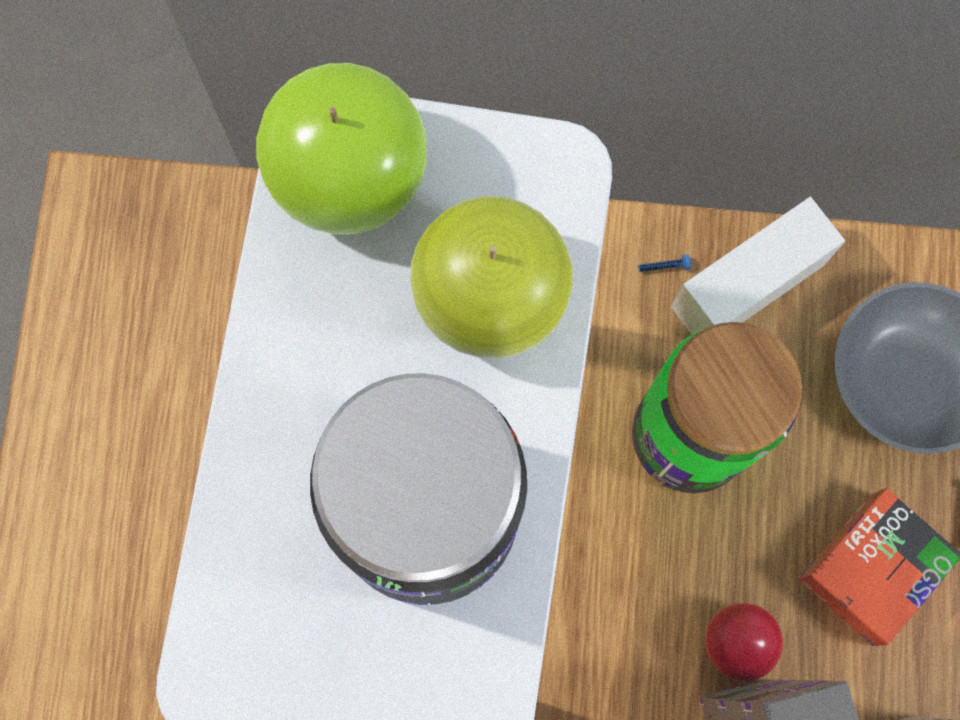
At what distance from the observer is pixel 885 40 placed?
112.8 centimetres

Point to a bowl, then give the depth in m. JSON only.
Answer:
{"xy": [904, 366], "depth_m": 0.853}

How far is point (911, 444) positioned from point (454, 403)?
0.448m

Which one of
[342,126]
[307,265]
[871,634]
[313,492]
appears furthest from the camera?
[871,634]

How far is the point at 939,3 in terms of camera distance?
106.2 centimetres

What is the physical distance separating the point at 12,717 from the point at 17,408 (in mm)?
178

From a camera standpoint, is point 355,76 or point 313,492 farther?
point 355,76

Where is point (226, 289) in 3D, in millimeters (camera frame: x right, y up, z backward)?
(-153, 42, -864)

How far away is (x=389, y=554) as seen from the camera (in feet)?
1.476

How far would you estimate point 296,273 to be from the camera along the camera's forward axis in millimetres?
587

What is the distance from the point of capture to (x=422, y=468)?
45.6 cm

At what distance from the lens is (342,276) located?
0.587 metres

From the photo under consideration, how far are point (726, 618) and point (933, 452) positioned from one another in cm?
15.5

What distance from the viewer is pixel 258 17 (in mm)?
1189

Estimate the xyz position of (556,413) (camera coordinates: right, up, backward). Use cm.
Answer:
(3.1, -2.1, -57.6)

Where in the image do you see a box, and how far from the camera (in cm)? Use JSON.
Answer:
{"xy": [880, 567], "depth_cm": 80.0}

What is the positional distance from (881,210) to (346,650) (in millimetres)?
1102

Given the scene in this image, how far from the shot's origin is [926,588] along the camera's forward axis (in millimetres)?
798

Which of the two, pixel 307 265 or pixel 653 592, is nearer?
pixel 307 265
